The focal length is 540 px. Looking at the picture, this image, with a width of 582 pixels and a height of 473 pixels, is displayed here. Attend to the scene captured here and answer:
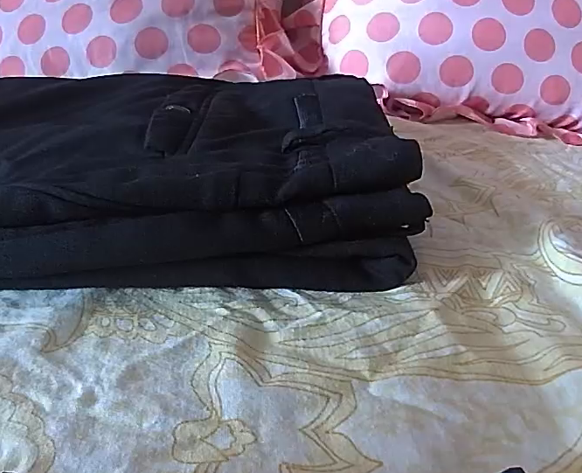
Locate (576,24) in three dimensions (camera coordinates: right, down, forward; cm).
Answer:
(24.2, -19.1, 39.2)

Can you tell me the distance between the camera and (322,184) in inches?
7.32

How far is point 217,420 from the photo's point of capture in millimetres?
129

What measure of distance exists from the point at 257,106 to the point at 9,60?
0.282m

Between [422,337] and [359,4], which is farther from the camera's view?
[359,4]

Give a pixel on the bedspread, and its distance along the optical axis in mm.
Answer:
(352, 387), 142 mm

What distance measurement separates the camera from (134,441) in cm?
12.2

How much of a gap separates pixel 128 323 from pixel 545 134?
390 millimetres

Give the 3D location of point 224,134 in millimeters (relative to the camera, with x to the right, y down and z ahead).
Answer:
(-32, -50, 257)

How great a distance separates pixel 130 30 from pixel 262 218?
32.6 cm

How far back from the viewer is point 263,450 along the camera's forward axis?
0.121 metres

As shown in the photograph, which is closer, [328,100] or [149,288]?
[149,288]

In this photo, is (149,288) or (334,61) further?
(334,61)

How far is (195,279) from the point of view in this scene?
18.3 cm

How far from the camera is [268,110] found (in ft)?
0.954

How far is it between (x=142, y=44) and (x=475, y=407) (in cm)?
40.4

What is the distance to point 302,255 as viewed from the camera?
18.5cm

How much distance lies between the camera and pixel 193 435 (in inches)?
4.91
